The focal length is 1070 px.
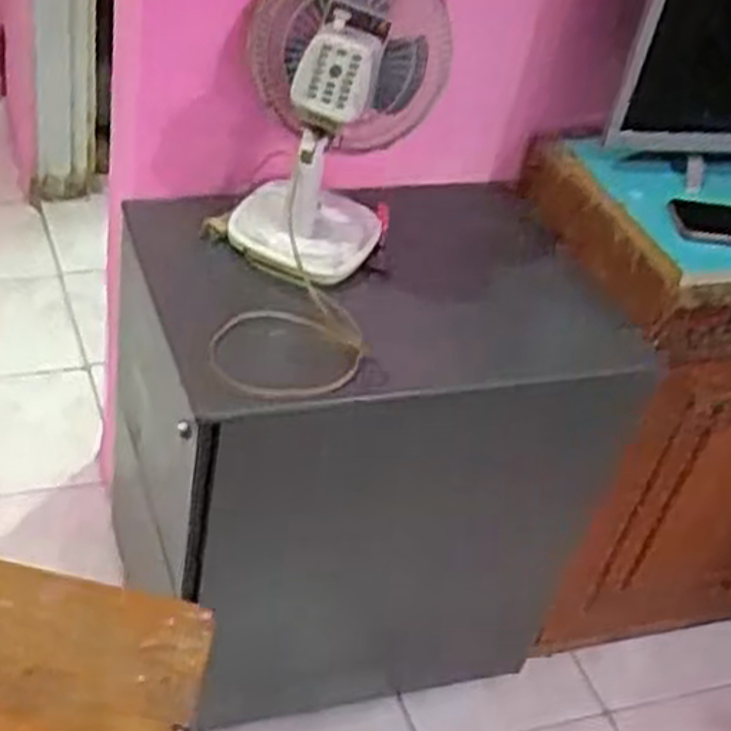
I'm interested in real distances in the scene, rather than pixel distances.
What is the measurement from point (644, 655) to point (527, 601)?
0.37 m

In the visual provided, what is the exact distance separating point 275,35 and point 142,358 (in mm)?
649

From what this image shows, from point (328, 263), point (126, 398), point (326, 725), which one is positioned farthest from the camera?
point (126, 398)

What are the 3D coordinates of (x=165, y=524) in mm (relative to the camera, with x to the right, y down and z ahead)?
(-342, 271, 1796)

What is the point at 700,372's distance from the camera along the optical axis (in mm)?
1328

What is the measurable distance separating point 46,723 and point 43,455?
4.106ft

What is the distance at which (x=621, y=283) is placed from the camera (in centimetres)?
128.6

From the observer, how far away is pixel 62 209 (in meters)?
2.38

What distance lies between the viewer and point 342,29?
42.60 inches

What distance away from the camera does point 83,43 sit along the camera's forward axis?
2.06m

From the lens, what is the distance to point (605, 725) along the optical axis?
153.9 centimetres

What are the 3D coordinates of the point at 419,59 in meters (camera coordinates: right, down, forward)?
(0.052, -0.311, 1.138)

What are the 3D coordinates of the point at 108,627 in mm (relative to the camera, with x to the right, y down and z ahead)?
(-176, 179, 710)

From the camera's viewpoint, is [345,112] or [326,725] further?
[326,725]

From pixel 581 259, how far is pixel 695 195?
14.9 centimetres

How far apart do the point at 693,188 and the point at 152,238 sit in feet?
2.13

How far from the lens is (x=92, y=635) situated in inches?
27.77

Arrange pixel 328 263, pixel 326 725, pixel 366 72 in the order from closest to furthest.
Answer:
pixel 366 72, pixel 328 263, pixel 326 725

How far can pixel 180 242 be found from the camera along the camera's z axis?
1.31m

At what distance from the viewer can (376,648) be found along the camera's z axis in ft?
4.79

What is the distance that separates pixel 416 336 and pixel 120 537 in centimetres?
78.9

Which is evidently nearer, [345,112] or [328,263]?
[345,112]

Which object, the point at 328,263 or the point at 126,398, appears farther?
the point at 126,398
